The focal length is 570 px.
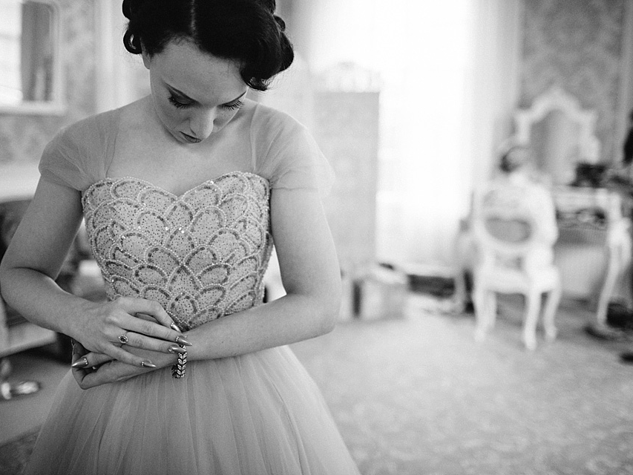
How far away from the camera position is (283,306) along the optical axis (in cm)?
94

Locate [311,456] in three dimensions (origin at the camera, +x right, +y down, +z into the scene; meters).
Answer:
(-0.01, 0.39, 1.02)

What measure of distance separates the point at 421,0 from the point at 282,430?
5.19 m

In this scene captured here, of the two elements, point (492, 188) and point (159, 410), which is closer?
point (159, 410)

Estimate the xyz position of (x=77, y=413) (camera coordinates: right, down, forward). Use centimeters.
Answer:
(-43, 32, 104)

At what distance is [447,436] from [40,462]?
6.65 feet

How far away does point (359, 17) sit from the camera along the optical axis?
574cm

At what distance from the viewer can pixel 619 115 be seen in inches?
193

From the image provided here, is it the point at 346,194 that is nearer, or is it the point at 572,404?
the point at 572,404

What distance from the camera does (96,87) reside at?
14.4 ft

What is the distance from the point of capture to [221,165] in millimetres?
1021

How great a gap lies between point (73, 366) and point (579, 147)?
502 centimetres

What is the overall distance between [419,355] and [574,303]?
6.54 ft

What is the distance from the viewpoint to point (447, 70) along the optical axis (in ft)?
17.7

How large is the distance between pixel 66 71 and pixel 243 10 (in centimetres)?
386

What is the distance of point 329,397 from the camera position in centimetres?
303

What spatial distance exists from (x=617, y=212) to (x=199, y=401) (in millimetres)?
4014

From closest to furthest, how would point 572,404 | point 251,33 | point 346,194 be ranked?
point 251,33 < point 572,404 < point 346,194

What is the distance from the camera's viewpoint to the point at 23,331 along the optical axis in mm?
3132

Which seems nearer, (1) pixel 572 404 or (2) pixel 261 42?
(2) pixel 261 42

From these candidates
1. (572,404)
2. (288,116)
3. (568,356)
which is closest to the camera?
(288,116)

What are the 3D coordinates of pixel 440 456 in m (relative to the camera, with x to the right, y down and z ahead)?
(0.53, 0.94, 2.47)

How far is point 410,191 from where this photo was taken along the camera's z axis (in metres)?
5.68
